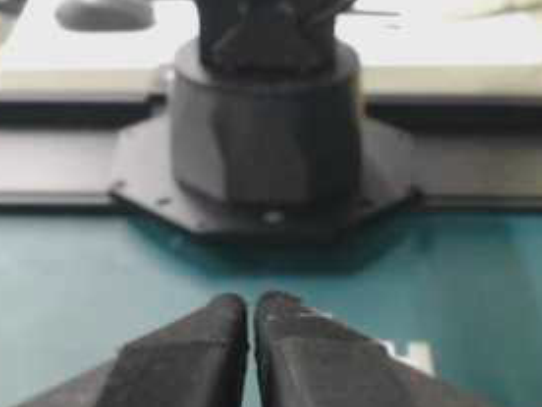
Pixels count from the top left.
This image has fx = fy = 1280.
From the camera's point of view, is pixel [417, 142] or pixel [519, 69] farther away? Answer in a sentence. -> The more distant is pixel [519, 69].
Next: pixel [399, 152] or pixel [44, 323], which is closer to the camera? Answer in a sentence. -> Pixel [44, 323] is nearer the lens.
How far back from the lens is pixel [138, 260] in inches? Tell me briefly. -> Maybe 28.2 inches.
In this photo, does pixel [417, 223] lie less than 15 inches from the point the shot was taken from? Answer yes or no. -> No
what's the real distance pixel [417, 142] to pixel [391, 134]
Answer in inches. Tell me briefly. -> Looks like 1.7 inches.
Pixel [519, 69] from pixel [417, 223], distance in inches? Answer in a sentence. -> It comes to 12.8 inches.
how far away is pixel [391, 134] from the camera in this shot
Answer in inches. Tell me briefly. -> About 32.4 inches from the camera.
